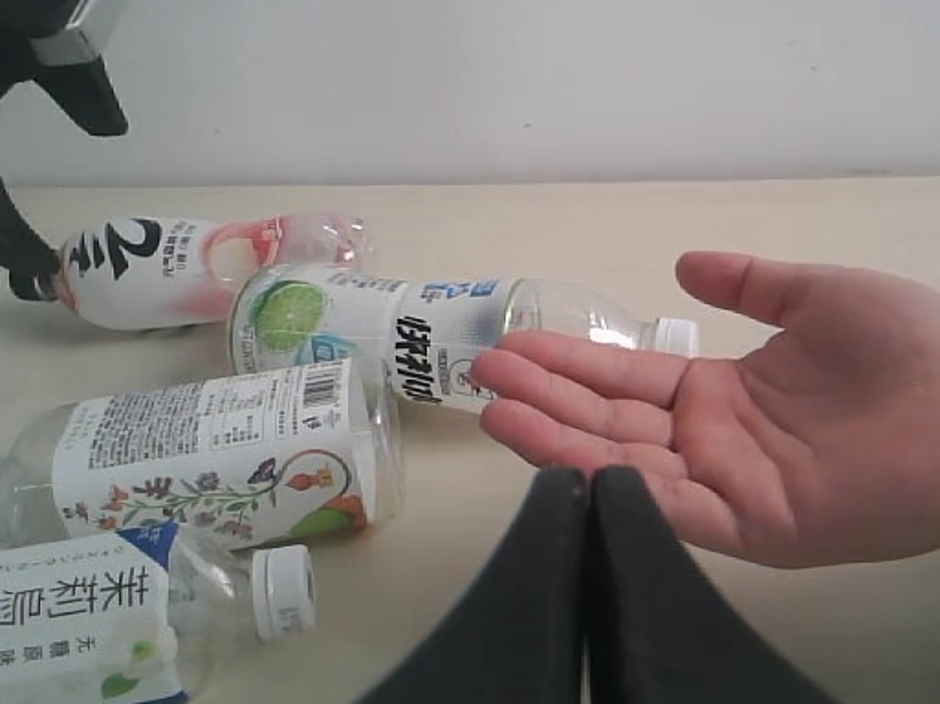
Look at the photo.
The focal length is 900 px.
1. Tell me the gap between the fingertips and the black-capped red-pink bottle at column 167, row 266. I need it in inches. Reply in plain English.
That's about 16.5 inches.
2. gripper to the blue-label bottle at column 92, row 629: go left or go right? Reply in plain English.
Easy: left.
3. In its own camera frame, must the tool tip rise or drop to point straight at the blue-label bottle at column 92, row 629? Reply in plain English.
Looks like down.
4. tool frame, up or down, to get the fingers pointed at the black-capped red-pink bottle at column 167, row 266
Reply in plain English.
Go down.
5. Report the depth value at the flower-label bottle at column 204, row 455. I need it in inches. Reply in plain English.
Approximately 13.2 inches.
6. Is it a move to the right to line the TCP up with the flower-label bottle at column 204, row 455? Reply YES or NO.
NO.
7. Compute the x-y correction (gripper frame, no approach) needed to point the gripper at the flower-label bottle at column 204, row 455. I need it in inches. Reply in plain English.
The gripper should go 5.4 inches to the left and 4.1 inches down.
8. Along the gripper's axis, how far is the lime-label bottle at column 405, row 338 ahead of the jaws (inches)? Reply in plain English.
11.0 inches from the fingertips.
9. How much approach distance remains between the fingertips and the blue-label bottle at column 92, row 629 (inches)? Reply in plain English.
Roughly 5.1 inches ahead of the tips.
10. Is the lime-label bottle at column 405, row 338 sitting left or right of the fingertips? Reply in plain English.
It's left for the lime-label bottle at column 405, row 338.
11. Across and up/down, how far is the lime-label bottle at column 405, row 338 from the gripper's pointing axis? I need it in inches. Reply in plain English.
In gripper coordinates, pointing the fingers straight at the lime-label bottle at column 405, row 338 calls for a shift of 3.1 inches to the left and 3.8 inches down.
